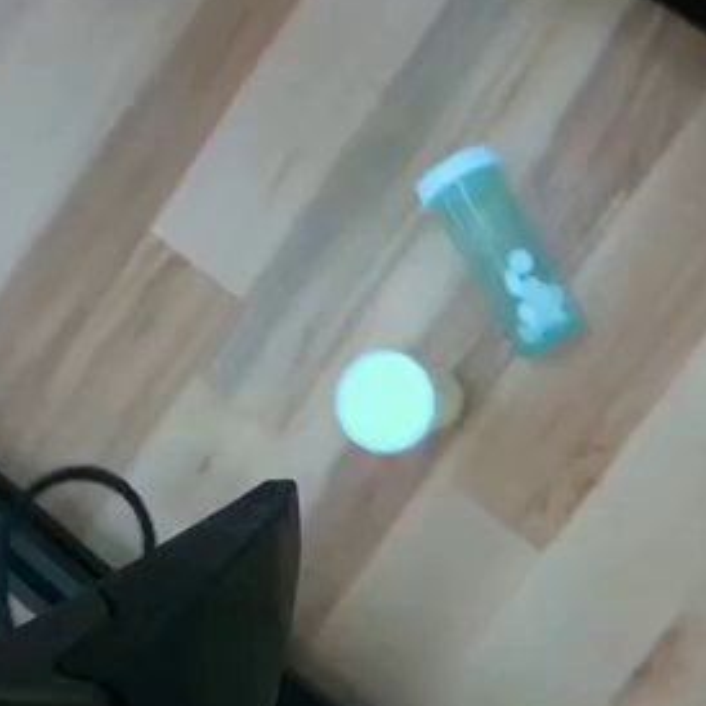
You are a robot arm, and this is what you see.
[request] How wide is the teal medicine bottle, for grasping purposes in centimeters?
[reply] 2.4
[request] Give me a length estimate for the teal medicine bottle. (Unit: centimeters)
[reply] 6.6
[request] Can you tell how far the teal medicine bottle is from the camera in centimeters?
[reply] 25.8
